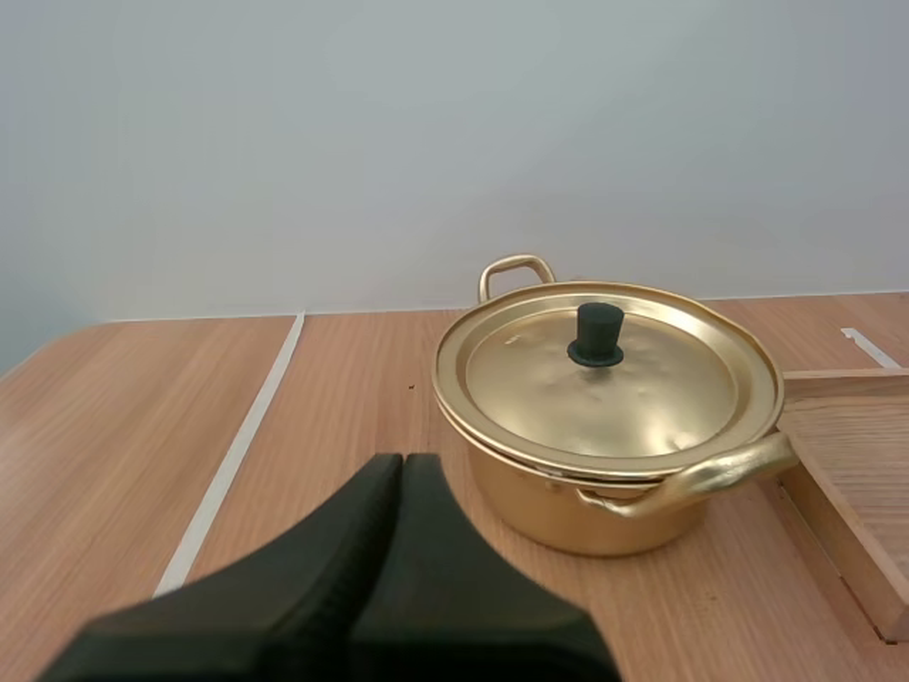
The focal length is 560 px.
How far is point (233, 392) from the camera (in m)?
0.400
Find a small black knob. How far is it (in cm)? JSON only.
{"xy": [594, 348], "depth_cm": 27.2}
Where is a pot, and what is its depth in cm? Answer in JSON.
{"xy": [611, 405], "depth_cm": 24.9}
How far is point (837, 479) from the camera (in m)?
0.291
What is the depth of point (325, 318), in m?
0.492
